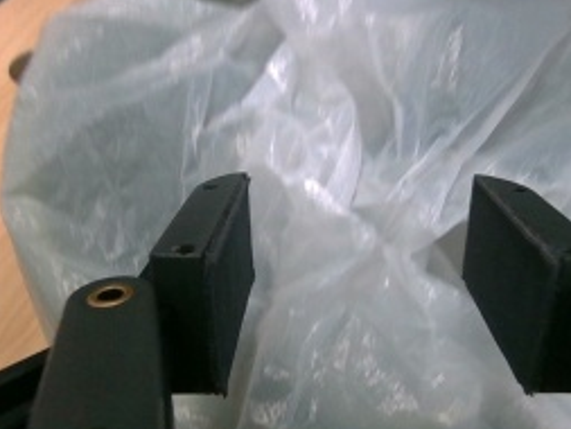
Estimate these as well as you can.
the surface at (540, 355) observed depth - 3.0 inches
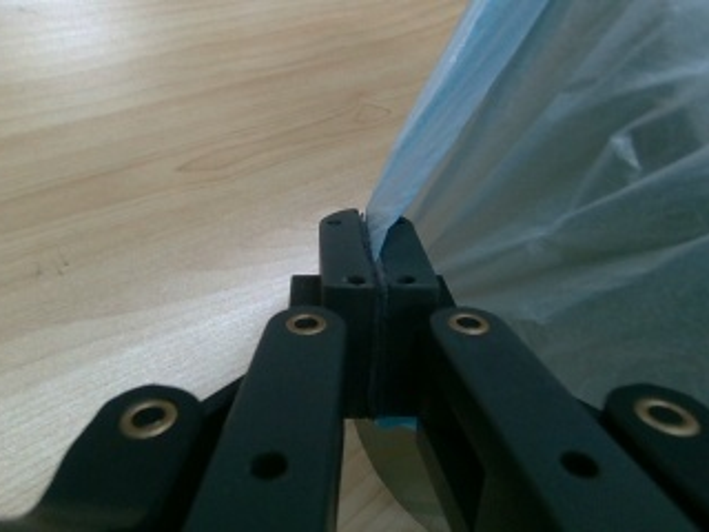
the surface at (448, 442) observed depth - 3.1 inches
